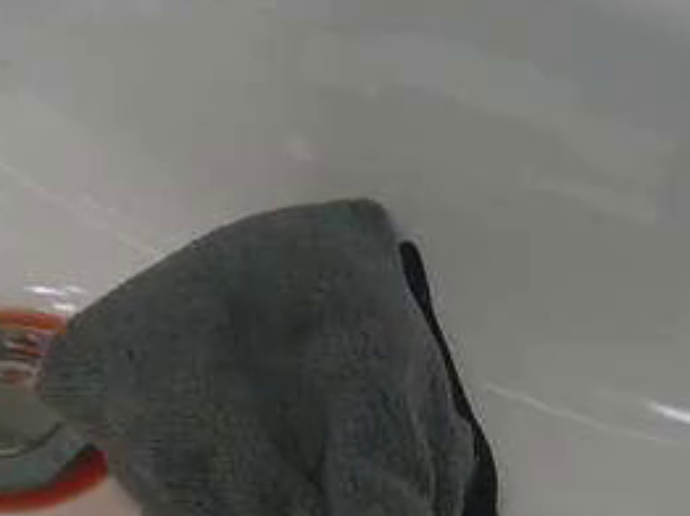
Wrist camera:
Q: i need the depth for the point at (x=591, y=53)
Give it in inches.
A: 9.0 inches
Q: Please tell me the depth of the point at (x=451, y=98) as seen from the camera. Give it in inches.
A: 9.6 inches
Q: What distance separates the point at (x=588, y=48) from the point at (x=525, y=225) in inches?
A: 1.6 inches
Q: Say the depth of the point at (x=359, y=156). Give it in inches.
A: 10.3 inches
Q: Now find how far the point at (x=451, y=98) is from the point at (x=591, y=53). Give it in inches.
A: 1.3 inches
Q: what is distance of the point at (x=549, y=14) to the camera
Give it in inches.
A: 9.0 inches
